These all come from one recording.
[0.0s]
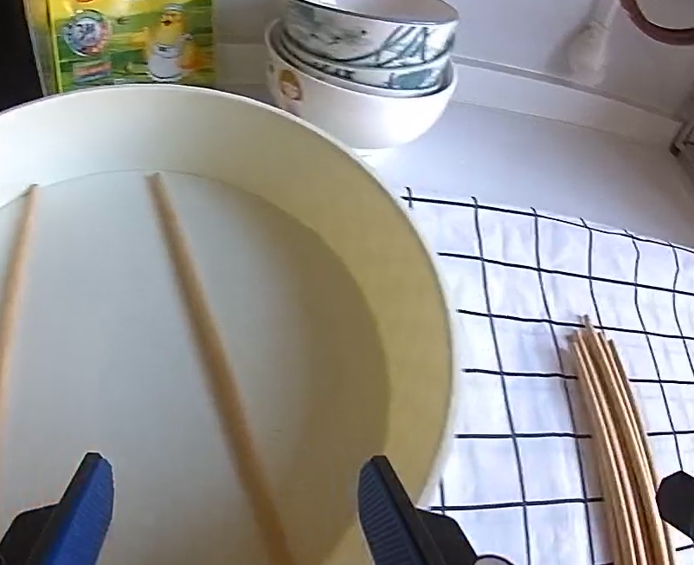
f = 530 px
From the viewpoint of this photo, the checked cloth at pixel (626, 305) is 36.2 cm away.
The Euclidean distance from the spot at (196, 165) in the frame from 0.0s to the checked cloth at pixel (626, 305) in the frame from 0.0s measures 31.7 cm.
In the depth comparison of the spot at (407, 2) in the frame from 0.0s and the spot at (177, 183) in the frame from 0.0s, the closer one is the spot at (177, 183) in the frame from 0.0s.
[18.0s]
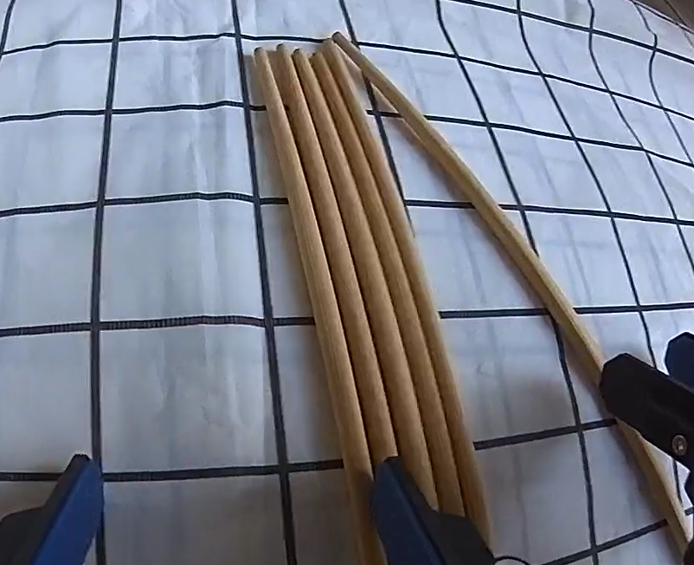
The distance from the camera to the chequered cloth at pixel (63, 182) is 14.2 cm.
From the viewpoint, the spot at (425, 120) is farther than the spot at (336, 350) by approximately 4.7 cm.
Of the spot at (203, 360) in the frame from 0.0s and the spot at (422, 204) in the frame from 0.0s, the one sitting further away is the spot at (422, 204) in the frame from 0.0s.
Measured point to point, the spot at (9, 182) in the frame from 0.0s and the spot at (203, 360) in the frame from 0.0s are 16.2 cm apart.
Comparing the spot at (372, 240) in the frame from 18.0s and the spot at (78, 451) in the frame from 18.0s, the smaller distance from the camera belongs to the spot at (78, 451) in the frame from 18.0s.
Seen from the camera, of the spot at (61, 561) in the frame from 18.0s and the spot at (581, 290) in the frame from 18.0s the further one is the spot at (581, 290) in the frame from 18.0s.
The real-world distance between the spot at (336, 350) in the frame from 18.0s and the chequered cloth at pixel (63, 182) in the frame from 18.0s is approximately 9.5 cm.
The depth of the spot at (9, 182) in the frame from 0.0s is 25.9 cm.
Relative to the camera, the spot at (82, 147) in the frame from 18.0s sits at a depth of 14.9 cm.
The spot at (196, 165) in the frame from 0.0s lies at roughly 30.1 cm from the camera.
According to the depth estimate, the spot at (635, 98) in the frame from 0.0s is 50.7 cm from the camera.
